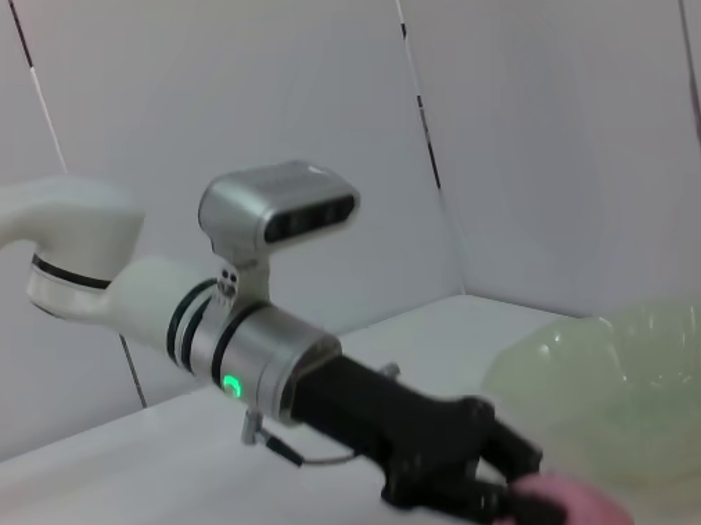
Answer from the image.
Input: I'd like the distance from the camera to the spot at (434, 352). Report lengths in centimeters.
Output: 84.0 centimeters
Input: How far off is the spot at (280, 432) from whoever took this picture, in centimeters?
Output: 72.7 centimeters
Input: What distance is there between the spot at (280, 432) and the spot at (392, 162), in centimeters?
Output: 38.2 centimeters
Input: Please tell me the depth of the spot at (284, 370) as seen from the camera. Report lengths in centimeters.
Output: 44.2 centimeters
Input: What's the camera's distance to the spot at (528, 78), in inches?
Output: 31.2 inches
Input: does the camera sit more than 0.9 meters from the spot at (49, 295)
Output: No
